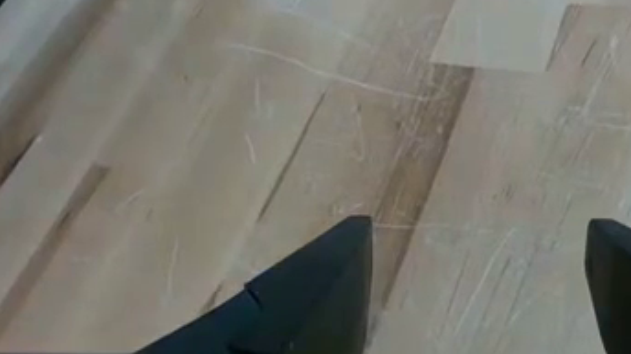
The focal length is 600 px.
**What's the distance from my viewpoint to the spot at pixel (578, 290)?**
0.154 meters.

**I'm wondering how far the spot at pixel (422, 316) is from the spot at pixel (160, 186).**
0.123 meters.

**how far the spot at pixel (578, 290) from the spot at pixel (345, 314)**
0.096 meters.

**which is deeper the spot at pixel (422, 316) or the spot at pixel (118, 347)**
The spot at pixel (118, 347).

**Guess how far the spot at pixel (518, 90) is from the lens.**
0.193 meters.

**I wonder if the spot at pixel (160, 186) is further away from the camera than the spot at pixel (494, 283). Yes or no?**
Yes.

